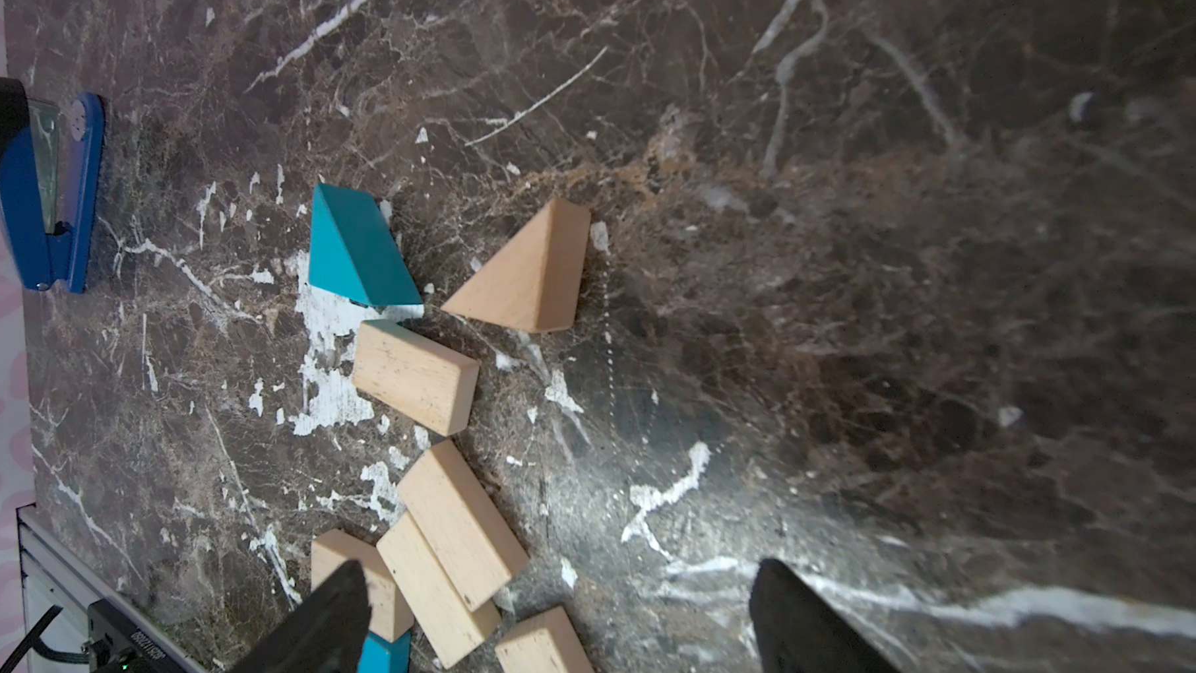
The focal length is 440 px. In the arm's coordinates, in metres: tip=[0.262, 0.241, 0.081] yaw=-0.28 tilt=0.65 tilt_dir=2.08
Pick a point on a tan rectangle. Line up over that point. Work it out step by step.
Tan rectangle: pixel (411, 372)
Where the gripper would land: (656, 483)
Gap right in the image ≈ -0.100 m
Gap up in the image ≈ 0.034 m
Image right, in the arm's axes = (cos(yaw), sin(yaw)) = (cos(-0.28), sin(-0.28)) = (0.961, -0.276)
Image up, in the arm's axes = (-sin(yaw), cos(yaw)) = (0.276, 0.961)
Move = gap right * image right + gap up * image up = -0.100 * (0.961, -0.276) + 0.034 * (0.276, 0.961) = (-0.087, 0.060) m
New position = tip + move = (0.262, 0.241) + (-0.087, 0.060) = (0.175, 0.301) m
Length of the move = sqrt((-0.087)^2 + 0.060^2) = 0.106 m
Lined up to begin with (within 0.02 m)? 0.106 >= 0.02, so no
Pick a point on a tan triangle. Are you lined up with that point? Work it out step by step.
Tan triangle: pixel (525, 289)
Where the gripper would land: (656, 483)
Gap right in the image ≈ -0.033 m
Gap up in the image ≈ 0.063 m
Image right, in the arm's axes = (cos(yaw), sin(yaw)) = (cos(-0.28), sin(-0.28)) = (0.961, -0.276)
Image up, in the arm's axes = (-sin(yaw), cos(yaw)) = (0.276, 0.961)
Move = gap right * image right + gap up * image up = -0.033 * (0.961, -0.276) + 0.063 * (0.276, 0.961) = (-0.014, 0.070) m
New position = tip + move = (0.262, 0.241) + (-0.014, 0.070) = (0.248, 0.311) m
Length of the move = sqrt((-0.014)^2 + 0.070^2) = 0.071 m
Lined up (within 0.02 m)? 0.071 >= 0.02, so no
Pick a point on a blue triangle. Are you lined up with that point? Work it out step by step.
Blue triangle: pixel (358, 268)
Where the gripper would land: (656, 483)
Gap right in the image ≈ -0.113 m
Gap up in the image ≈ 0.074 m
Image right, in the arm's axes = (cos(yaw), sin(yaw)) = (cos(-0.28), sin(-0.28)) = (0.961, -0.276)
Image up, in the arm's axes = (-sin(yaw), cos(yaw)) = (0.276, 0.961)
Move = gap right * image right + gap up * image up = -0.113 * (0.961, -0.276) + 0.074 * (0.276, 0.961) = (-0.088, 0.102) m
New position = tip + move = (0.262, 0.241) + (-0.088, 0.102) = (0.174, 0.343) m
Length of the move = sqrt((-0.088)^2 + 0.102^2) = 0.135 m
Lined up (within 0.02 m)? 0.135 >= 0.02, so no
